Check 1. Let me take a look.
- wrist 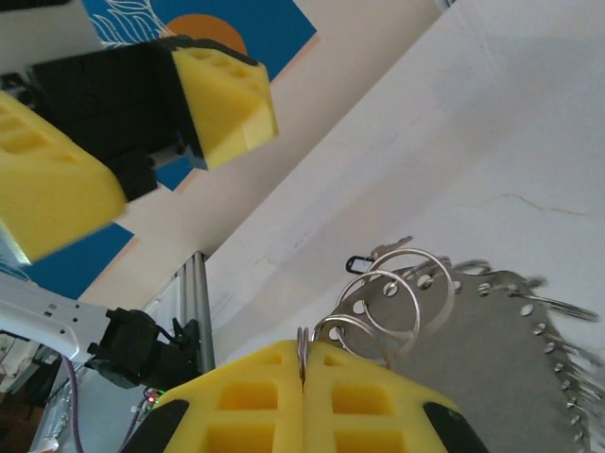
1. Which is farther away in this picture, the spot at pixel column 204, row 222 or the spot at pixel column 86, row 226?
spot at pixel column 204, row 222
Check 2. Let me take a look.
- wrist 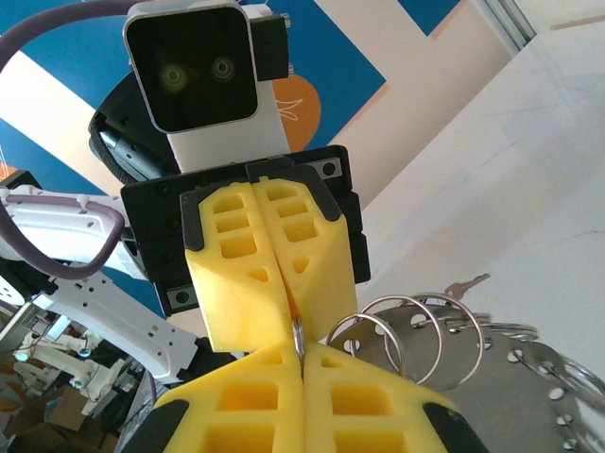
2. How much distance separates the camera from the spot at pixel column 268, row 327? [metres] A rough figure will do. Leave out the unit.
0.10
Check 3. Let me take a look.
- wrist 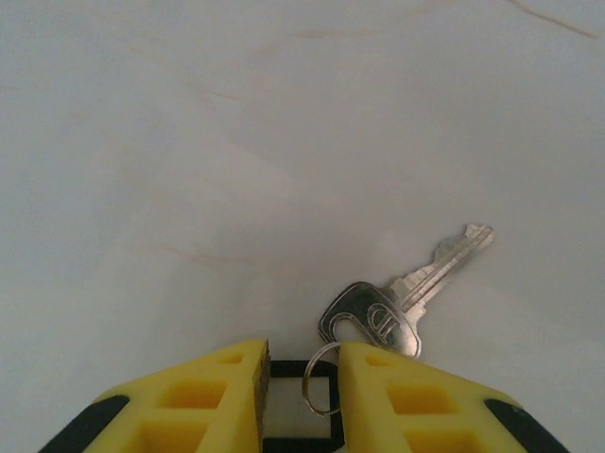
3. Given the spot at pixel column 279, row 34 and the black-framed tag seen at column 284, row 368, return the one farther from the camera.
spot at pixel column 279, row 34
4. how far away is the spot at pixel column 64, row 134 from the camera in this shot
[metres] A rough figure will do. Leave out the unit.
0.11
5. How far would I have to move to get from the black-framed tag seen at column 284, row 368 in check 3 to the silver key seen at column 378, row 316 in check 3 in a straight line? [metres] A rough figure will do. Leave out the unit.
0.03
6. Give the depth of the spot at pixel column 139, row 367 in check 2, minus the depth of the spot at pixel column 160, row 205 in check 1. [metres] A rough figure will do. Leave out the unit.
0.52
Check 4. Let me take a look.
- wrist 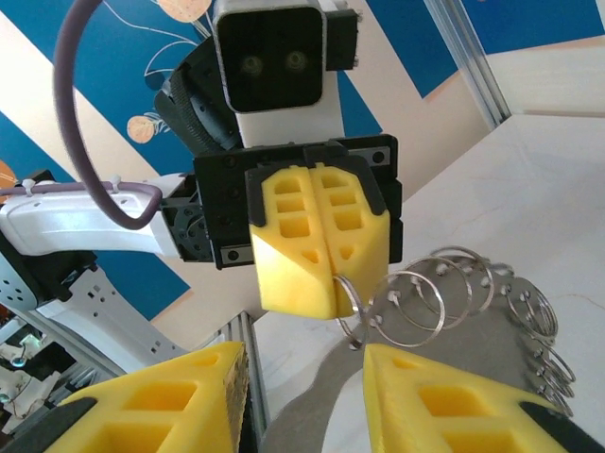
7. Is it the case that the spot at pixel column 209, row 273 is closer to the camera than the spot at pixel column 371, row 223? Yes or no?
No.
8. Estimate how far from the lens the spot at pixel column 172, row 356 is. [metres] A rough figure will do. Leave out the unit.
0.49
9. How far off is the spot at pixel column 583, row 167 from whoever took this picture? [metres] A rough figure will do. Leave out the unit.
0.54
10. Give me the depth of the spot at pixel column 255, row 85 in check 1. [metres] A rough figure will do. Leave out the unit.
0.15
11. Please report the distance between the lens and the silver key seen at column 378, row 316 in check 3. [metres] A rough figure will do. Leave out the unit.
0.10
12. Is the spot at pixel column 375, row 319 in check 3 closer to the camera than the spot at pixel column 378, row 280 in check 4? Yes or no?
Yes.
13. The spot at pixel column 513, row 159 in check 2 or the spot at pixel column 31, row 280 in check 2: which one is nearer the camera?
spot at pixel column 31, row 280 in check 2
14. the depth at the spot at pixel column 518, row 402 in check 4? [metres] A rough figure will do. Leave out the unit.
0.06
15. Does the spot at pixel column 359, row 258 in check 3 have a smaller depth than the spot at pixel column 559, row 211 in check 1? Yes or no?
Yes.
